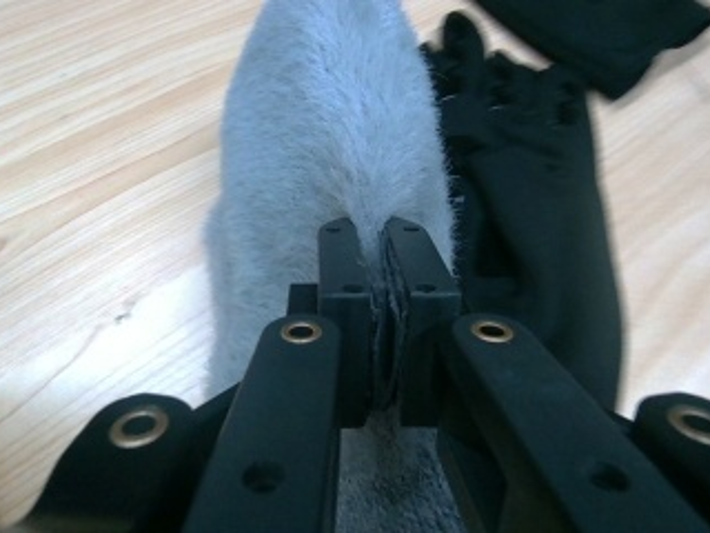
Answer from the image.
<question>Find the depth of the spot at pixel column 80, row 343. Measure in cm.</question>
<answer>18.6 cm</answer>
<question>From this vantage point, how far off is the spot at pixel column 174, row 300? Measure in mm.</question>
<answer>196 mm</answer>
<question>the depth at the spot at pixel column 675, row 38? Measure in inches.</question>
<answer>10.4 in</answer>
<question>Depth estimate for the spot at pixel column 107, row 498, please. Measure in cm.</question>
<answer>4.8 cm</answer>
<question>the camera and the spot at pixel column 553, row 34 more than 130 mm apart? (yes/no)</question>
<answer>Yes</answer>
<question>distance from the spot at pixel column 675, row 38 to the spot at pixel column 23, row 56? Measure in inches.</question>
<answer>14.0 in</answer>
